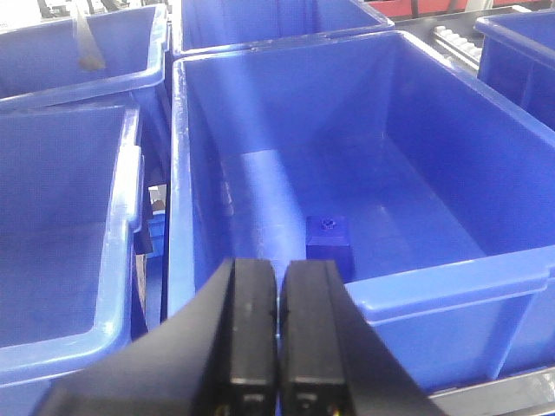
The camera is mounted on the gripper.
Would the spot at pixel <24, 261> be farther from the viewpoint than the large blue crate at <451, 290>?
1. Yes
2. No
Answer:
1.
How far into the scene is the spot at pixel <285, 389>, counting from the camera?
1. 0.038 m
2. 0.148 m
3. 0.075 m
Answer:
3.
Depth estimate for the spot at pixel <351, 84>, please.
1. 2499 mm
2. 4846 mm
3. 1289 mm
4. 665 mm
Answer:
4.
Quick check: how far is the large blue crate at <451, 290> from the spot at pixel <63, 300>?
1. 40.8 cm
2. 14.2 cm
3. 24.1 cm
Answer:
1.
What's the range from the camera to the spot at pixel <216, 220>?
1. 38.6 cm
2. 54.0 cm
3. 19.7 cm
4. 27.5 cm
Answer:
2.
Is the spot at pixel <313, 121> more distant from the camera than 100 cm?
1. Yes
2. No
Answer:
2.
